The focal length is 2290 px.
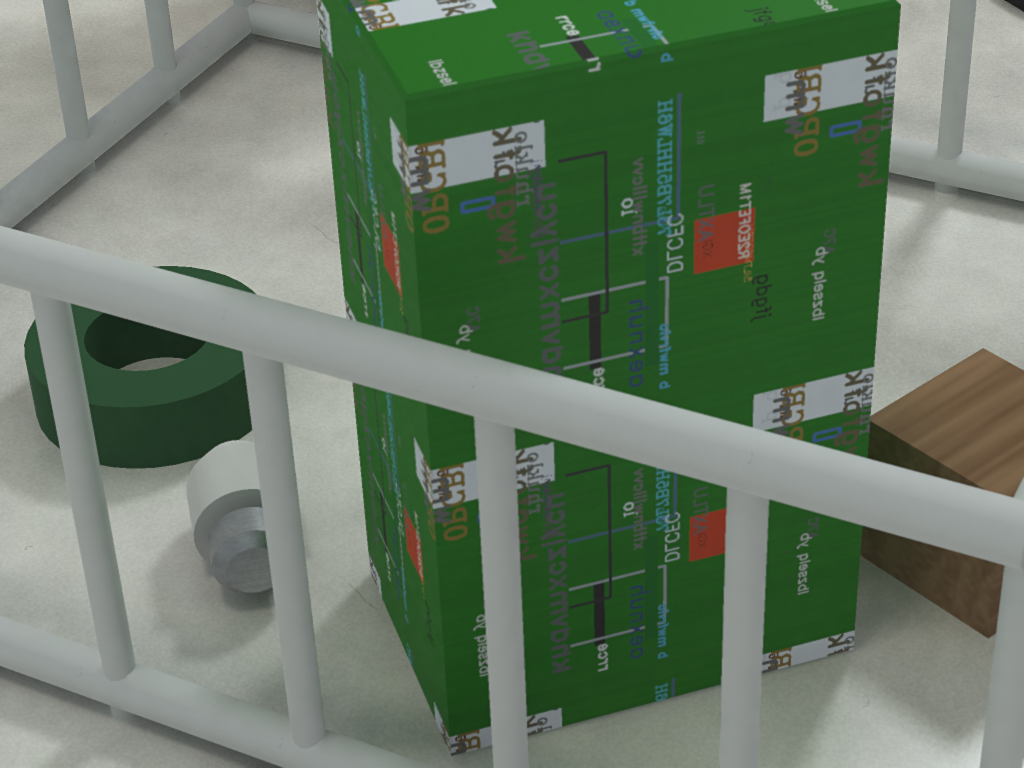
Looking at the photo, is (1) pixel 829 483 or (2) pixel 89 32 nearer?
(1) pixel 829 483

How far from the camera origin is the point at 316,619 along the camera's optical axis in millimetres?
518

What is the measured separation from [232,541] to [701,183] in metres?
0.152

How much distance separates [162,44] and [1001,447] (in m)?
0.317

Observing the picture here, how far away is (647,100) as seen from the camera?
40.4 cm

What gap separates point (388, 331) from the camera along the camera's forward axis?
0.400 meters

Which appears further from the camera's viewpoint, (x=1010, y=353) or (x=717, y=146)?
(x=1010, y=353)

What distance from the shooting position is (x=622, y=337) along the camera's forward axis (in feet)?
1.419

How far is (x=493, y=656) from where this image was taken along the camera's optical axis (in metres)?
0.427

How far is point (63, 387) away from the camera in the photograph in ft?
1.450

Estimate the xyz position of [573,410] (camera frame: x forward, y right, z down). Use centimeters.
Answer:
(38.2, 1.0, 0.4)

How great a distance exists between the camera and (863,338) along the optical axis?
45.2 centimetres

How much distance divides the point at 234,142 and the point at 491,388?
1.059 feet

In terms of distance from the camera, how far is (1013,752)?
38.1 centimetres

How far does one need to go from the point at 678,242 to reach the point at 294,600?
0.337ft

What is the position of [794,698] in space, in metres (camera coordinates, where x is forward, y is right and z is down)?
(0.493, 0.061, 0.068)

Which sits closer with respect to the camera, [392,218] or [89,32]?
[392,218]
